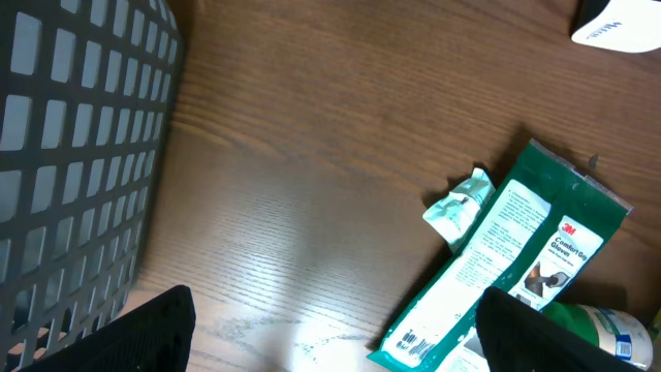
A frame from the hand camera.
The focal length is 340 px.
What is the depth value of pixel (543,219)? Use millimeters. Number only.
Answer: 339
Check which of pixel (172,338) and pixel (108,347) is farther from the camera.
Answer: pixel (172,338)
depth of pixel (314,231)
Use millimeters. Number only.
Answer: 384
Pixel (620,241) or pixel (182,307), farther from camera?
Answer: pixel (620,241)
